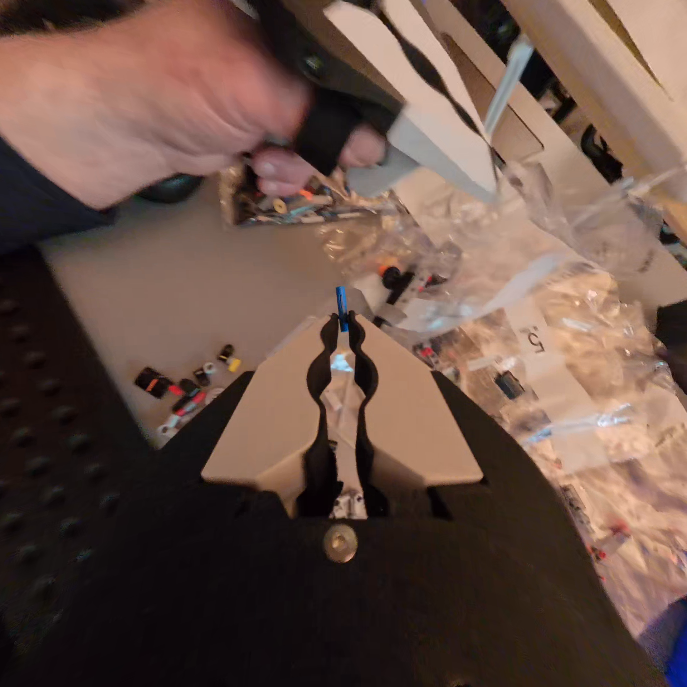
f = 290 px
spatial distance the mat at [55, 390] to the table at [204, 267]: 0.14 metres.
distance to the point at [206, 339] minus distance to the point at [396, 27]: 0.12 metres.
the mat at [55, 390] z distance from camera: 0.19 metres.
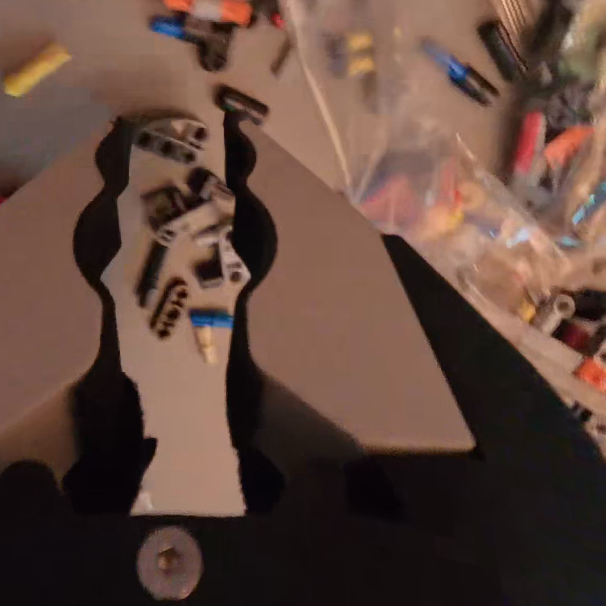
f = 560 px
spatial distance the point at [281, 258] to the point at [260, 308]: 0.01 metres.
distance to the point at [215, 138] minus distance to the point at [292, 322]: 0.09 metres.
the point at [169, 42] z distance from camera: 0.16 metres.
